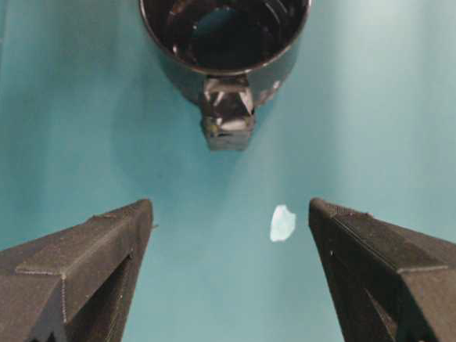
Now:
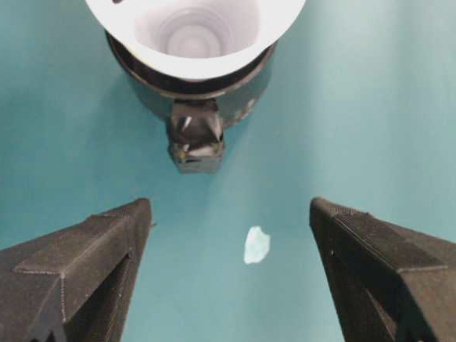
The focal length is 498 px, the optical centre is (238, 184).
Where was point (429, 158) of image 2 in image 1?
[451, 139]
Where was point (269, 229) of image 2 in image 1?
[294, 208]
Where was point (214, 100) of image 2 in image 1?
[245, 76]
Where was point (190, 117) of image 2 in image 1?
[222, 92]
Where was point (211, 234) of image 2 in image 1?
[238, 212]
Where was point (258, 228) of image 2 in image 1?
[284, 206]
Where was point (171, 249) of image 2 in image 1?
[199, 226]
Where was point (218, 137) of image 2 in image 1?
[250, 111]
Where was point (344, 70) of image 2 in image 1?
[367, 53]
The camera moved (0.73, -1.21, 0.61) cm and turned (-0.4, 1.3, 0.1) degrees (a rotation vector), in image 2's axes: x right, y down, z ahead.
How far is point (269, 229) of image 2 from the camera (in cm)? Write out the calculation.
Same point in image 1: (294, 208)
Lens distortion: small
With the camera's turn undone = (294, 208) rotated by (0.4, -1.3, -0.1) degrees = (283, 204)
Shift in y = 204 - 229 = -25 px
Pixels from centre = 204 - 184 = 20 px
Depth = (focal length * move down - pixels from centre * move ahead) / shift = (498 * (-1.21) - 20 * 0.61) / (-25) = (-602.58 - 12.2) / (-25) = -614.78 / (-25) = 24.6 cm
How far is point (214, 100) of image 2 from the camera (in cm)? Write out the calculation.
Same point in image 1: (245, 76)
Lens distortion: small
With the camera's turn undone = (245, 76) rotated by (0.4, -1.3, -0.1) degrees = (234, 72)
Shift in y = 72 - 100 = -28 px
Pixels from centre = 72 - 184 = -112 px
Depth = (focal length * move down - pixels from centre * move ahead) / shift = (498 * (-1.21) - (-112) * 0.61) / (-28) = (-602.58 - (-68.32)) / (-28) = -534.26 / (-28) = 19.1 cm
